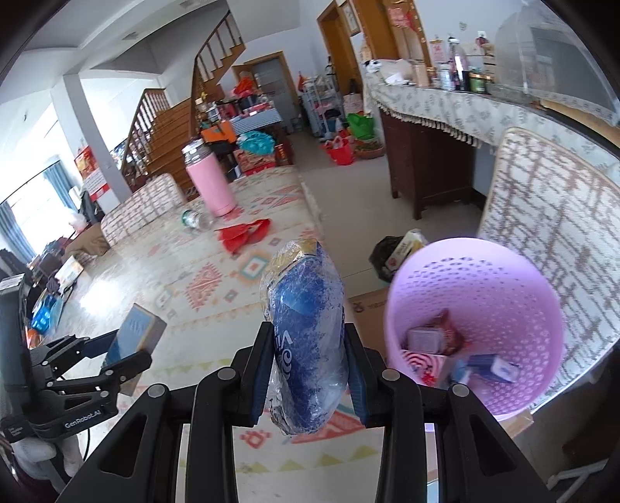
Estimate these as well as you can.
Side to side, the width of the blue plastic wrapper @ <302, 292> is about 3 centimetres.
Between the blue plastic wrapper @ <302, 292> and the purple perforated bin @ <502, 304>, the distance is 32 centimetres.
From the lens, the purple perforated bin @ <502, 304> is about 25 centimetres away.
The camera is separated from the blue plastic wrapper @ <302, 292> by 10 centimetres.
